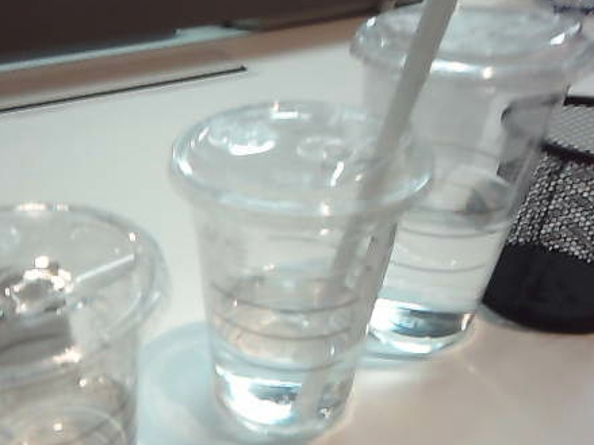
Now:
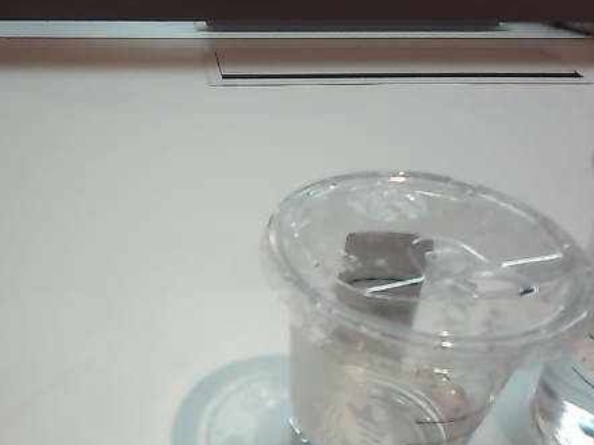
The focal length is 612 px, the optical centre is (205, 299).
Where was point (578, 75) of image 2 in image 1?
[243, 68]
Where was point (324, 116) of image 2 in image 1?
[14, 150]
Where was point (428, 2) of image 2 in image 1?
[100, 22]
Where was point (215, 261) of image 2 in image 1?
out of view
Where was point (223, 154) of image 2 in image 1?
out of view
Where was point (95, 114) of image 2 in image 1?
out of view
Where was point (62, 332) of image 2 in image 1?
out of view
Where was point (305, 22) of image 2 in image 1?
out of view
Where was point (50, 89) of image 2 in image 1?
out of view
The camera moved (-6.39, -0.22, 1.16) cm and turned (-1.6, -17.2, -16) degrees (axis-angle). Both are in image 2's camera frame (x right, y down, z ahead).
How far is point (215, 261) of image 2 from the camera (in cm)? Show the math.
Same point in image 1: out of view, so can't triangulate
Estimated depth ≈ 36.7 cm
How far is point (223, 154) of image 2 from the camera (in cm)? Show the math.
Same point in image 1: out of view, so can't triangulate
Estimated depth ≈ 48.2 cm
